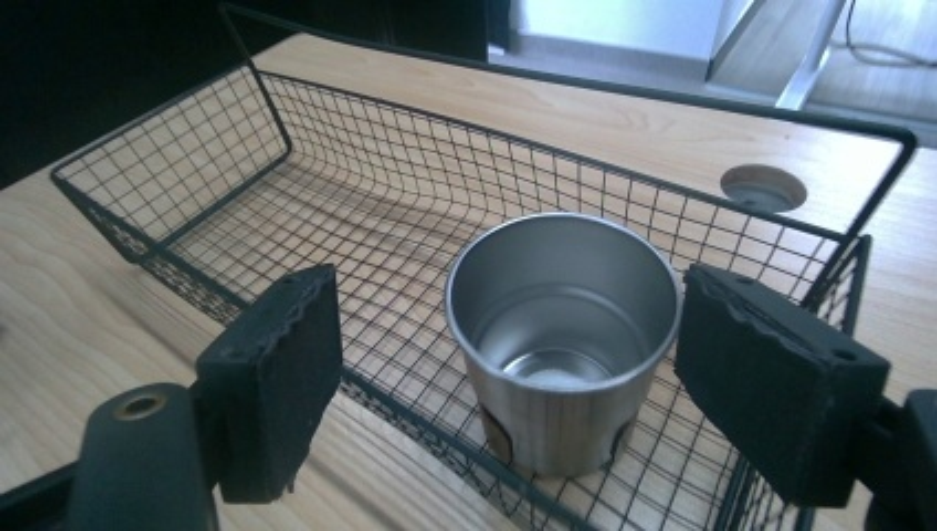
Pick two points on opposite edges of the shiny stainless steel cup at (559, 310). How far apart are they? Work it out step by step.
Physical size ~ 10.0 cm
Edges: (495, 448), (602, 220)
Size in the image = sqrt((602 - 495)**2 + (448 - 220)**2) = 252 px
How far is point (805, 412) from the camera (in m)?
0.064
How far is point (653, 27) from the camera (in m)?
1.665
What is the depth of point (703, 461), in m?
0.197
